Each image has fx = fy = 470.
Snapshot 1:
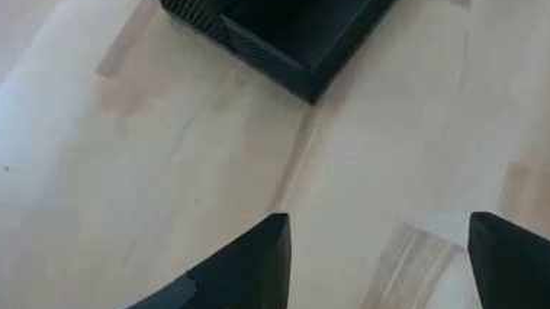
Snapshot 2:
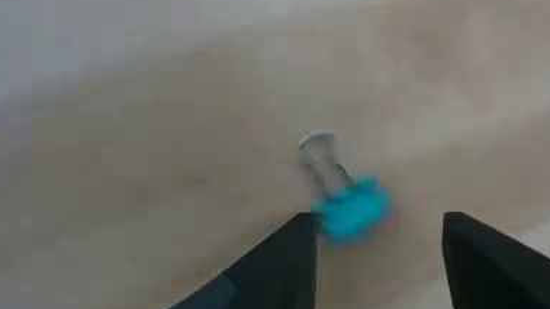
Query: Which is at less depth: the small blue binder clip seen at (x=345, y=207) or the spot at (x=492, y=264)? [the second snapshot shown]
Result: The spot at (x=492, y=264)
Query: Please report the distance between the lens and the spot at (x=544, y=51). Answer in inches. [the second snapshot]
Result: ~4.4 inches
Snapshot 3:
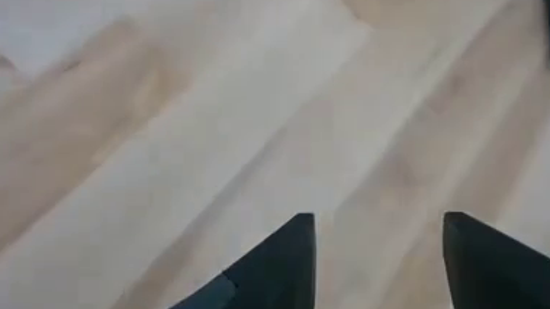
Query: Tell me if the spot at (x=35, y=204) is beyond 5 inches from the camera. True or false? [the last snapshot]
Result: True
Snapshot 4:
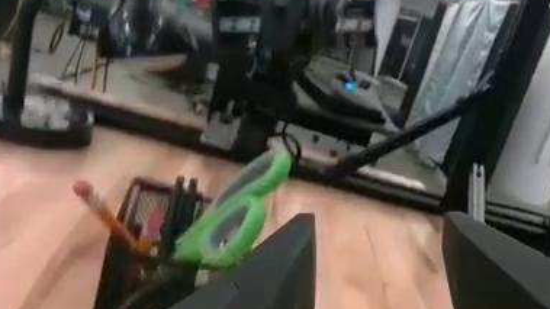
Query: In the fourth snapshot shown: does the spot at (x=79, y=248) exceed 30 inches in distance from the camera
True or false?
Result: False
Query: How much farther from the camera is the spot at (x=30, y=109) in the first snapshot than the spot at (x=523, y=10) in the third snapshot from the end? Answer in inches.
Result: 6.2 inches
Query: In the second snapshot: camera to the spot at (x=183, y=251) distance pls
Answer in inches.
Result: ~4.2 inches
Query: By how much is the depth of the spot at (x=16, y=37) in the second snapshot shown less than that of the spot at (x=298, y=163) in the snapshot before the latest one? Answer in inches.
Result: 5.4 inches
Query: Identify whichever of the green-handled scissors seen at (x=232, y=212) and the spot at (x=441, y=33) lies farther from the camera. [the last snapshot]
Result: The spot at (x=441, y=33)
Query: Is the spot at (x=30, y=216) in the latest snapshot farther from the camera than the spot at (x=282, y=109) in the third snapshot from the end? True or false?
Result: True
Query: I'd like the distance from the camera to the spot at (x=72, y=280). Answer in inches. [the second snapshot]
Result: ~4.0 inches
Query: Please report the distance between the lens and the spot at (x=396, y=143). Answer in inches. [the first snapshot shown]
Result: ~9.0 inches
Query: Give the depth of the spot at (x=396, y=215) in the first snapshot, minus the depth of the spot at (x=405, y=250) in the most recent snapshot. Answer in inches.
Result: -12.1 inches
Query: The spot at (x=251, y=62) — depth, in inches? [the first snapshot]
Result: ~9.7 inches
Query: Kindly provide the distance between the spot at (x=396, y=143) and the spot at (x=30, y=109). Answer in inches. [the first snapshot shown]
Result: ~7.6 inches
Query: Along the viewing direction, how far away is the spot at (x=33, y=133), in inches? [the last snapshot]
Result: ~20.3 inches
